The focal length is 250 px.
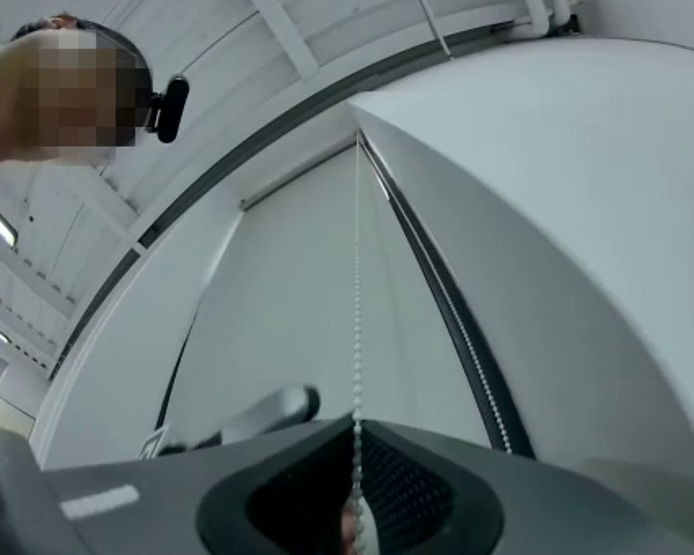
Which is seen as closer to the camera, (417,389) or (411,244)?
(417,389)

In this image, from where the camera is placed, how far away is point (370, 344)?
1.153ft

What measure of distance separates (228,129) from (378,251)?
1.209 m

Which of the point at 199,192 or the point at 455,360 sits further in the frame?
the point at 199,192

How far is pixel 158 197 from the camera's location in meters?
1.336

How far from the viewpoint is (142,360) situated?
0.533 m

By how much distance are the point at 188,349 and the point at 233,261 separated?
360 mm

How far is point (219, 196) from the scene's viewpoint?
1170mm

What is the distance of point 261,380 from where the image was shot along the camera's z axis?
1.359 ft

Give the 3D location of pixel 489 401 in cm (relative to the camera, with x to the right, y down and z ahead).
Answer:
(15.4, 13.2, 22.0)

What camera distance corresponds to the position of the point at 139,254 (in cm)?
158.2

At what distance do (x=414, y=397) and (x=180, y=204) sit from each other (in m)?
1.819

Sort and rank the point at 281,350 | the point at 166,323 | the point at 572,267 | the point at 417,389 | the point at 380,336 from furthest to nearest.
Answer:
the point at 166,323
the point at 281,350
the point at 380,336
the point at 417,389
the point at 572,267

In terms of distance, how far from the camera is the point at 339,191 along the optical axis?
0.804 m

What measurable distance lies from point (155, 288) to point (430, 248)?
0.787 metres

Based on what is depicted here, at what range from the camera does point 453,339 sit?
293 mm

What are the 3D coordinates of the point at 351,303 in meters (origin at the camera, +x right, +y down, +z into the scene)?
(0.007, 0.046, 0.429)
